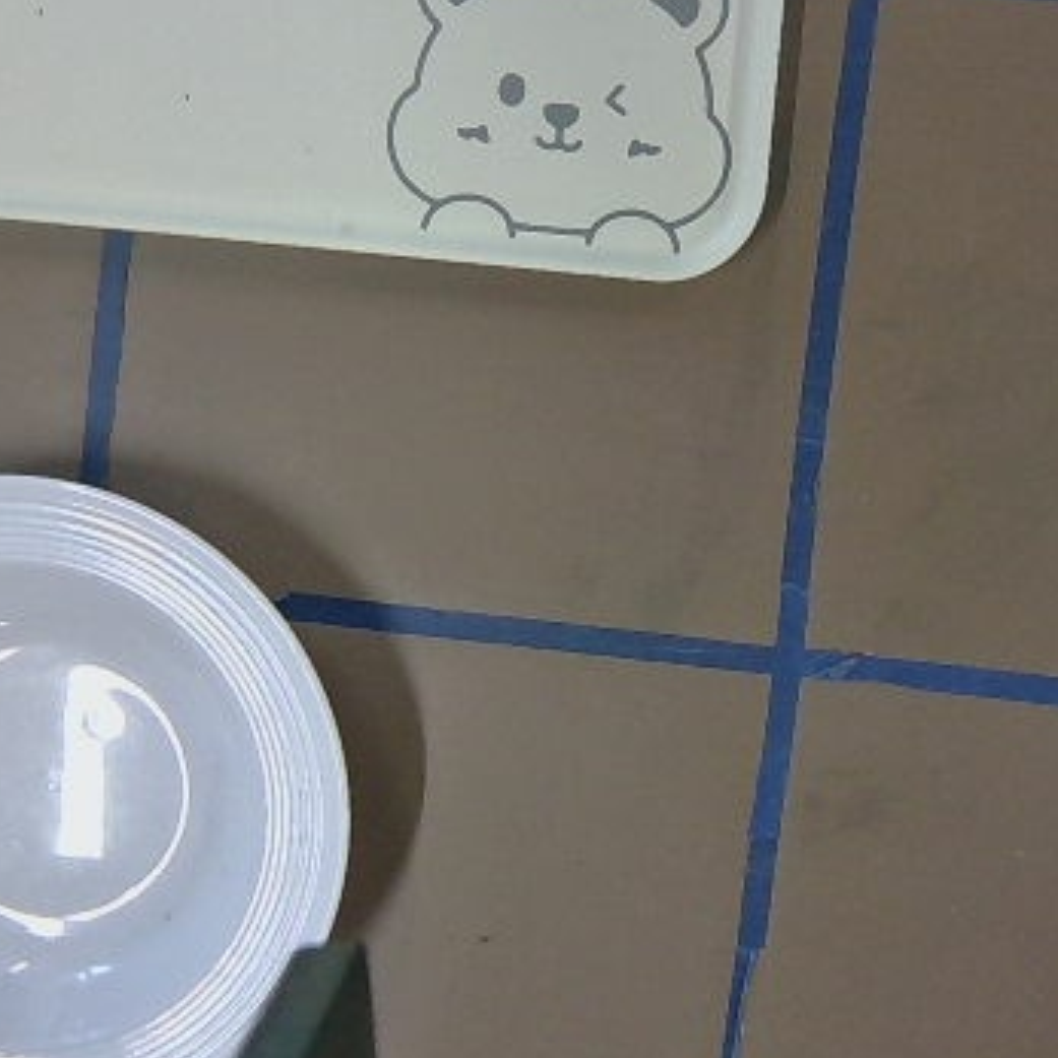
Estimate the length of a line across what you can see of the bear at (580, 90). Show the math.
Real size ≈ 10.2 cm
Endpoints: (415, 75), (716, 104)
Size in the image = √((716 − 415)² + (104 − 75)²) = 302 px
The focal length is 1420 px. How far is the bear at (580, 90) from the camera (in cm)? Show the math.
Depth = focal length × real size ÷ size in the image = 1420 × 10.2 ÷ 302 = 48.0 cm
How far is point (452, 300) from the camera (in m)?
0.487
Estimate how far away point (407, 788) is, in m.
0.497
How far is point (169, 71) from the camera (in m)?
0.481
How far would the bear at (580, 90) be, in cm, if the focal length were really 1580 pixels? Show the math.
Depth = focal length × real size ÷ size in the image = 1580 × 10.2 ÷ 302 = 53.4 cm
